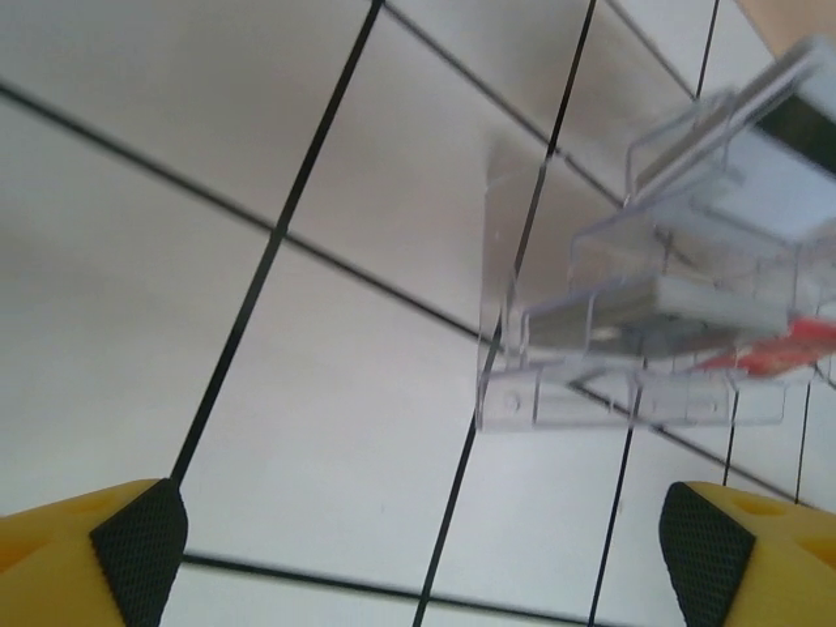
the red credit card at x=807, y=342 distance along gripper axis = 13.4 centimetres.
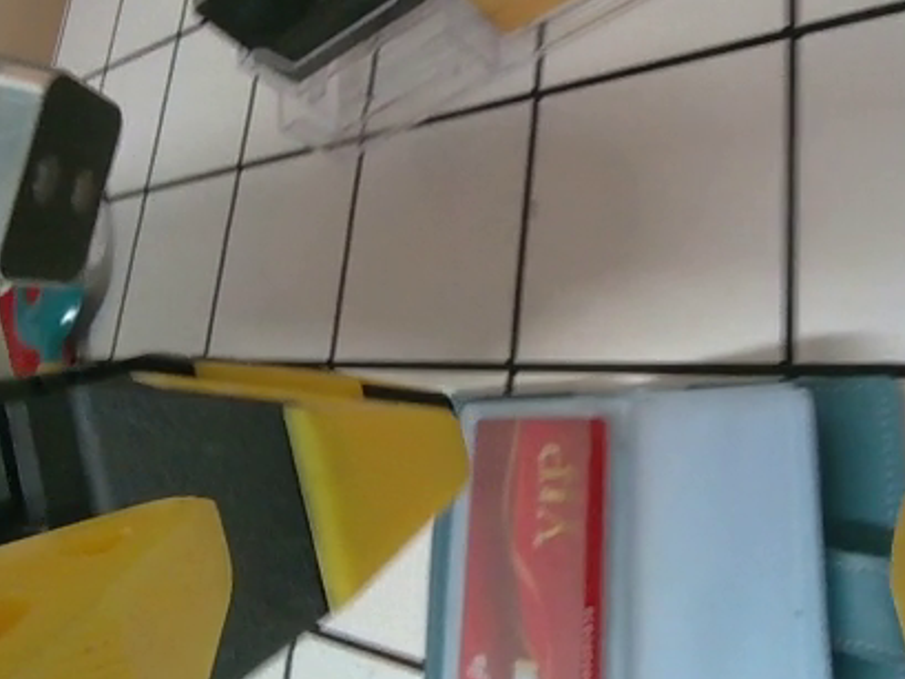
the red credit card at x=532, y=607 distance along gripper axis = 10.8 centimetres.
